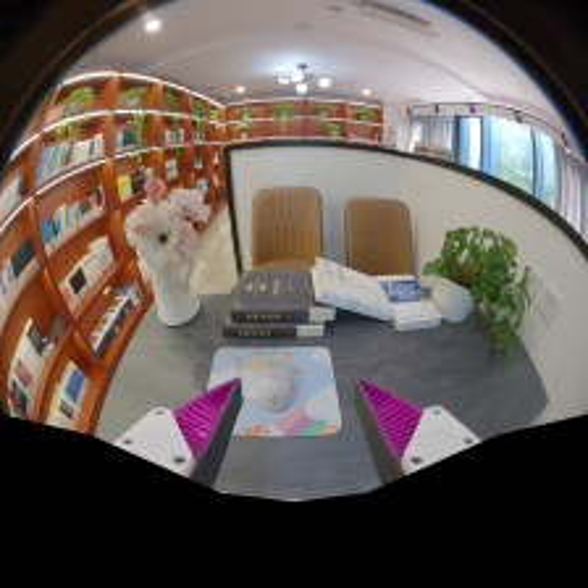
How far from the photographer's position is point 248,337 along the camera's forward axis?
0.524 metres

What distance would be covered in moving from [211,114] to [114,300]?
3271mm

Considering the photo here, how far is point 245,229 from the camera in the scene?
1495 millimetres

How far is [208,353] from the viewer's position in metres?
0.485

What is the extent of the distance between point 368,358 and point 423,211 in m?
1.036

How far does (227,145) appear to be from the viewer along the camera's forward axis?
1150 mm

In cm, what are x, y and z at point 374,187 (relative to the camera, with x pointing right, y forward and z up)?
(51.5, 131.5, 68.4)

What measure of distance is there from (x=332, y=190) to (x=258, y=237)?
0.553 metres

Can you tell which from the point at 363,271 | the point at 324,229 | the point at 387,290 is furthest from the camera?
the point at 324,229

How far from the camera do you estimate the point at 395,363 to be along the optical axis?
1.484ft

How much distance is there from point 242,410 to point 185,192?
42.4cm

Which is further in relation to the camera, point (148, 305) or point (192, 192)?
point (148, 305)

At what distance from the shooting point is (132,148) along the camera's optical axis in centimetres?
132.3

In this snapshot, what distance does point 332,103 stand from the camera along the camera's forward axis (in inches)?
126.20

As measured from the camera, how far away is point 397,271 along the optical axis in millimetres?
1167

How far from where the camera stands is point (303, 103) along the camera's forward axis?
10.565 ft

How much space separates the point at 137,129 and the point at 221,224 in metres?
2.529

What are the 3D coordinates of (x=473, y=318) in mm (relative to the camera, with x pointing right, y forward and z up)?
(552, 542, -79)

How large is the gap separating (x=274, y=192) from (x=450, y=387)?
1235 mm

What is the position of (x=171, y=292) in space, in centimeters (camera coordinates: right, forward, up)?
(-29.9, 50.6, 0.1)

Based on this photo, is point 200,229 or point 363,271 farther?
point 200,229

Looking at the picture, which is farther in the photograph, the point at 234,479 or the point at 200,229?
the point at 200,229

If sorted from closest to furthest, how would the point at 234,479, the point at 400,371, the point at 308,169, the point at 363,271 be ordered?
the point at 234,479 → the point at 400,371 → the point at 363,271 → the point at 308,169
